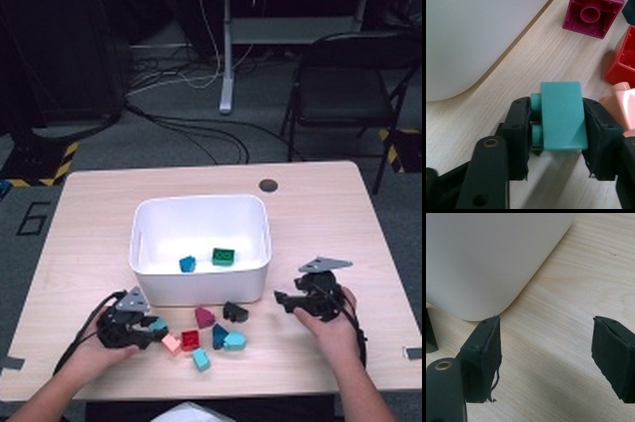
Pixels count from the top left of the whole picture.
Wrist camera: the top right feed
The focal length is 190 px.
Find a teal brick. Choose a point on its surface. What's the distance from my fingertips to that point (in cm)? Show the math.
Where the fingertips would meet: at (555, 117), depth ≈ 11.4 cm
Teal brick: at (562, 116), depth ≈ 8.2 cm
Ahead = object depth − fingertip depth = 8.2 − 11.4 = -3.2 cm
Right of the fingertips ≈ 0.0 cm
Down from the fingertips ≈ -0.2 cm
Distance = √(ahead² + right² + down²) = √((-3.2)² + 0.0² + (-0.2)²) = 3.2 cm
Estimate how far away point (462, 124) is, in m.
0.110
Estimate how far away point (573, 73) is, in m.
0.128
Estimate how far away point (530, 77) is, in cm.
12.5
